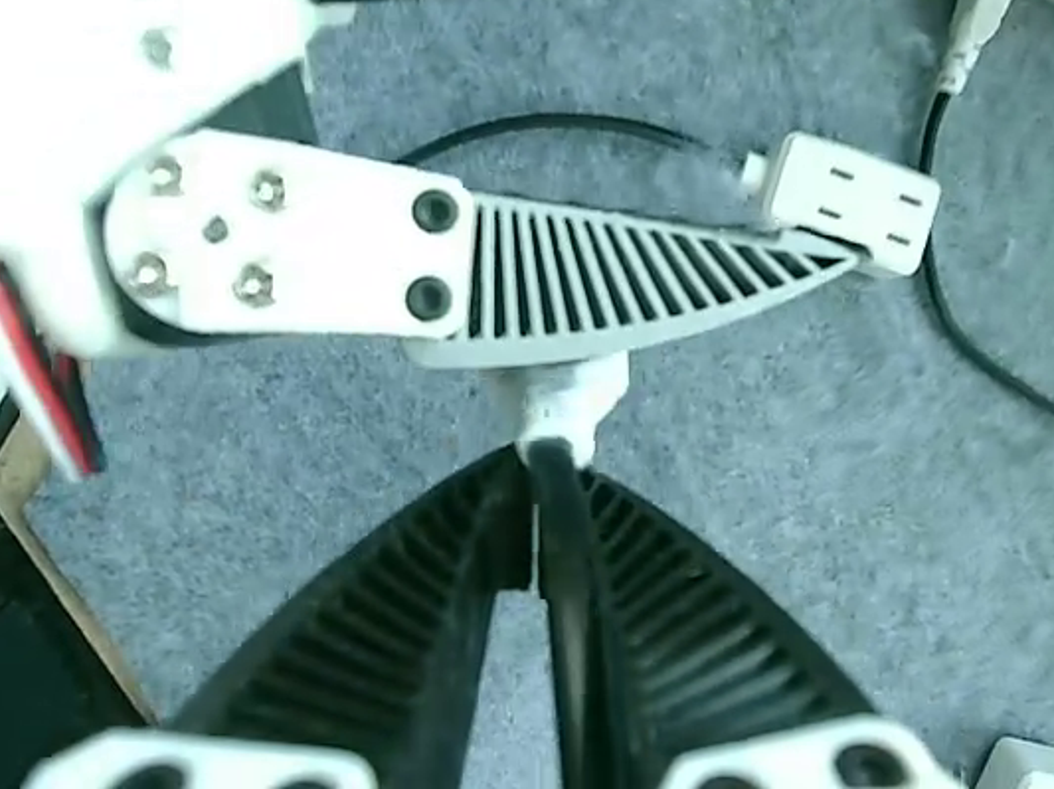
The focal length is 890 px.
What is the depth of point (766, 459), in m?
0.276
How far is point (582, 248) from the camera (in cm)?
11.3
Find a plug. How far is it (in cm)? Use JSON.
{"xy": [823, 186], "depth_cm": 25.0}
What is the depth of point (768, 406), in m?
0.274
